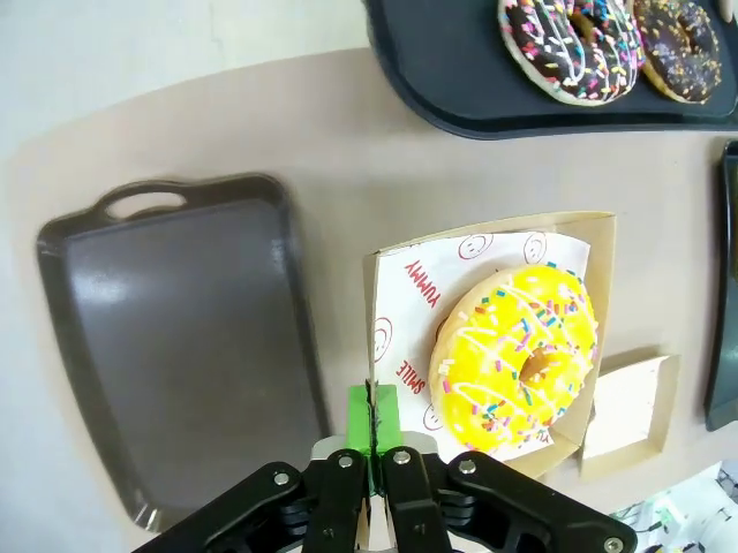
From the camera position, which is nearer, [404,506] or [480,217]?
[404,506]

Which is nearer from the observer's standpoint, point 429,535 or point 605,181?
point 429,535

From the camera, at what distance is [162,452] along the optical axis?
41.0cm

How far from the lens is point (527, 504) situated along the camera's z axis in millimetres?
80

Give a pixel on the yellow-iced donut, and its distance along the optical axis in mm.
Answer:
[514,356], 158 mm

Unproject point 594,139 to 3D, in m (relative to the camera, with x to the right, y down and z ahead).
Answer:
(0.224, -0.141, 0.355)

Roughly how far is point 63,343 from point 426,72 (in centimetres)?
45.4

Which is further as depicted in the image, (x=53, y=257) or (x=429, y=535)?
(x=53, y=257)

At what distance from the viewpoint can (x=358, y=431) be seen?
116mm

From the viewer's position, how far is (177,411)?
398mm

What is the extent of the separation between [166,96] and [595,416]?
569 mm

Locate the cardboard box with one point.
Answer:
[604, 259]

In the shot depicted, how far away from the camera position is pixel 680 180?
1.197 feet

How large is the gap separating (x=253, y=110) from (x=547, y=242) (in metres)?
0.286

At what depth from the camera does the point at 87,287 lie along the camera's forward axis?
0.369m

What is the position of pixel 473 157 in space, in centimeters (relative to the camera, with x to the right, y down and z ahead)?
(9.5, -11.3, 35.7)

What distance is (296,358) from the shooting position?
0.387m

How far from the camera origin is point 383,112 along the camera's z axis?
1.139 ft

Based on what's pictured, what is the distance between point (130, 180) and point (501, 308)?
358 millimetres
